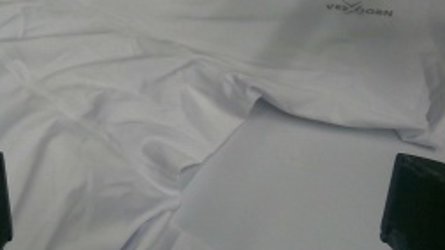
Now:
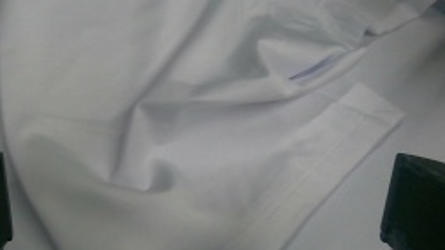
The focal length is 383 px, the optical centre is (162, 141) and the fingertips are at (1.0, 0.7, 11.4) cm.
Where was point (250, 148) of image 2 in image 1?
out of view
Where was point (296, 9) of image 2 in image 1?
[112, 167]
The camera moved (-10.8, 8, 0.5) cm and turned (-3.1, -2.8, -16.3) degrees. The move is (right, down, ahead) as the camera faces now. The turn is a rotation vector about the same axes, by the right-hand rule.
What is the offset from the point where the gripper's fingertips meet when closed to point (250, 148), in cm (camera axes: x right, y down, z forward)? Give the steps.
Match in image 1: out of view, so can't triangulate
Estimated depth ≈ 18.5 cm
Right of the camera = (x - centre x) × depth / focal length = (250 - 162) × 18.5 / 383 = 4.3 cm
Down from the camera = (y - centre y) × depth / focal length = (148 - 141) × 18.5 / 383 = 0.3 cm
Offset = (right, down, depth) - fingertips = (4.3, 0.3, 18.5) - (1.0, 0.7, 11.4) = (3.3, -0.4, 7.1) cm
Between the fingers? no
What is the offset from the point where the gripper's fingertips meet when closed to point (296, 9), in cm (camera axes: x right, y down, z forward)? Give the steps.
Match in image 1: (112, 167)
Lens distortion: small
Corrected for the turn = (112, 167) rotated by (3.1, 2.8, 16.3) degrees = (128, 134)
Shift in x = 128 - 296 = -168 px
Pixels from centre = 128 - 162 = -34 px
Depth = (focal length × move right - pixels from centre × move ahead) / shift = (383 × (-10.8) - (-34) × 0.5) / (-168) = (-4136.4 - (-17)) / (-168) = -4119.4 / (-168) = 24.5 cm
Right of the camera = (x - centre x) × depth / focal length = (296 - 162) × 24.5 / 383 = 8.6 cm
Down from the camera = (y - centre y) × depth / focal length = (9 - 141) × 24.5 / 383 = -8.4 cm
Offset = (right, down, depth) - fingertips = (8.6, -8.4, 24.5) - (1.0, 0.7, 11.4) = (7.6, -9.1, 13.1) cm
Between the fingers? no
